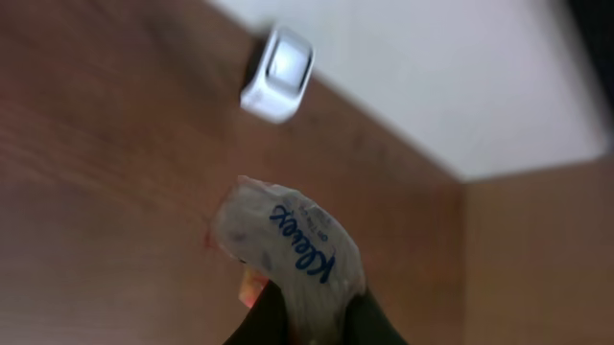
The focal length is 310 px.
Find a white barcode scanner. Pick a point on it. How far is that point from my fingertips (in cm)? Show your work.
Where the fingertips would meet: at (306, 283), depth ≈ 9.5 cm
White barcode scanner: at (273, 91), depth ≈ 49.1 cm
Ahead = object depth - fingertip depth = 49.1 - 9.5 = 39.6 cm
Right of the fingertips ≈ -5.5 cm
Down from the fingertips ≈ -16.2 cm
Straight-line distance = √(ahead² + right² + down²) = √(39.6² + (-5.5)² + (-16.2)²) = 43.1 cm
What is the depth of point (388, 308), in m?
0.703
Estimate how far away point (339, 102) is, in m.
0.695
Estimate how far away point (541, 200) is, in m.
0.886
